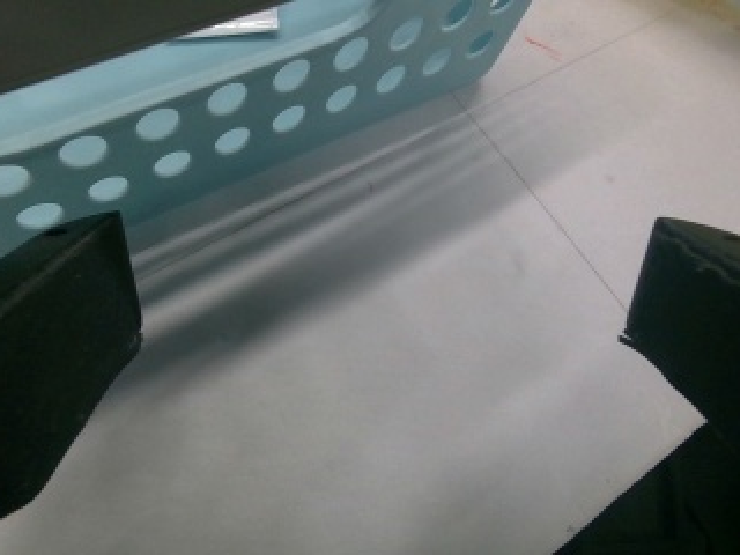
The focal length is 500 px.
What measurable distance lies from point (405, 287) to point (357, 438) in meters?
0.040

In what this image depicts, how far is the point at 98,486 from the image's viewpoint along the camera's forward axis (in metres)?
0.104

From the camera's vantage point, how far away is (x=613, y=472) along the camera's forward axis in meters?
0.123

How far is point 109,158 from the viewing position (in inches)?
3.81

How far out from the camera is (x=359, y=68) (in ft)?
0.380

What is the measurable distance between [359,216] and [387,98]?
34 millimetres

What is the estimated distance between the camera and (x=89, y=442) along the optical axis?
0.350 feet

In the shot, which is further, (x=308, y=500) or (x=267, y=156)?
(x=267, y=156)

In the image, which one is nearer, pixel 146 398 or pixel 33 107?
pixel 146 398

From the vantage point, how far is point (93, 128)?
86 mm

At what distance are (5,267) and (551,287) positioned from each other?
0.123 metres

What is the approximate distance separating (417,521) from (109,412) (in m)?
0.073

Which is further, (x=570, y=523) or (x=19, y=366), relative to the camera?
(x=570, y=523)

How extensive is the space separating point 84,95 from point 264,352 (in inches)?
3.55

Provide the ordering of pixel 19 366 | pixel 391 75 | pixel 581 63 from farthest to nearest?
pixel 581 63 → pixel 391 75 → pixel 19 366

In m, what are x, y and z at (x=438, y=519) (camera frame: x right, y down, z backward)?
(0.015, 0.054, -0.113)

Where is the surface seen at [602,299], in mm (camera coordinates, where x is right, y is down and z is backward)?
(64, 6, -140)

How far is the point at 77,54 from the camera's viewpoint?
2.34 inches

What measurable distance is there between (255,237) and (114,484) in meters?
0.066

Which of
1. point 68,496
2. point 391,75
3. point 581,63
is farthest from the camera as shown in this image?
point 581,63

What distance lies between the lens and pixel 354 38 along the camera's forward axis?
0.341 ft

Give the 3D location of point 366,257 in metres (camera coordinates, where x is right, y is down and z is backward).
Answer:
(-0.001, -0.005, -0.133)

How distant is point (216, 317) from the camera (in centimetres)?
12.1
